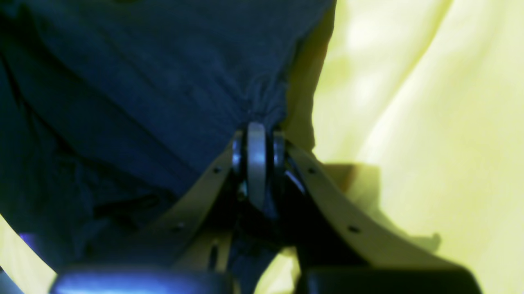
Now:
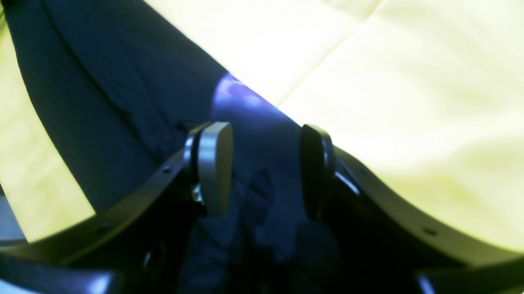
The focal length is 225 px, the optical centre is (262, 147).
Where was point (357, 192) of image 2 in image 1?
on the gripper
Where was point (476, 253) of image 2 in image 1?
on the gripper
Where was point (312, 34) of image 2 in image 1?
out of view
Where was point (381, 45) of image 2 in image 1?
out of view
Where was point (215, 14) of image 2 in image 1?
out of view
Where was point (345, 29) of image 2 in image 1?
out of view
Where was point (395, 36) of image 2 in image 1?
out of view
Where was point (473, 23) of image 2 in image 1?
out of view
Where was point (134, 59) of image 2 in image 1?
out of view
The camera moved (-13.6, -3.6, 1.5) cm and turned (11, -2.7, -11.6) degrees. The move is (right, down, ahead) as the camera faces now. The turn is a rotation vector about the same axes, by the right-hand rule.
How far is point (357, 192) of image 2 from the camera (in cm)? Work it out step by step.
Match in image 1: it moves with the camera, so can't triangulate
Depth by eye: about 7.2 cm
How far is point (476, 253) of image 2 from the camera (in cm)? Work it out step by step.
Match in image 1: it moves with the camera, so can't triangulate
Depth by eye: about 4.6 cm
